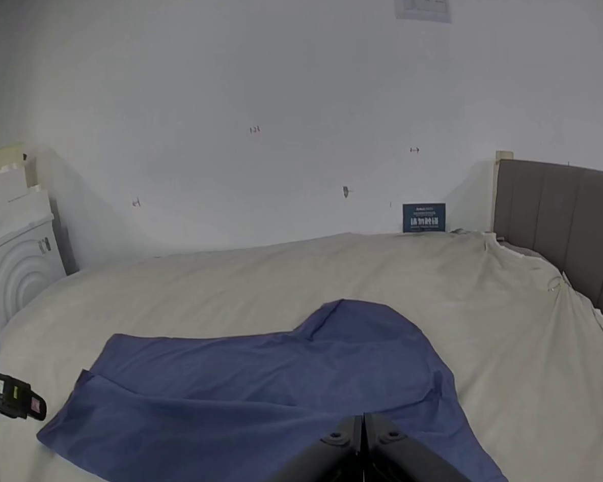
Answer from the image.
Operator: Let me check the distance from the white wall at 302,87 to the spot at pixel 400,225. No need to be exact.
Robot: Just about 67 centimeters.
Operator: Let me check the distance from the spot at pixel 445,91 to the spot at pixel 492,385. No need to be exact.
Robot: Just about 105 centimeters.
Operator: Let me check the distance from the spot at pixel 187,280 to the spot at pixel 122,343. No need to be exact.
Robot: Just about 33 centimeters.
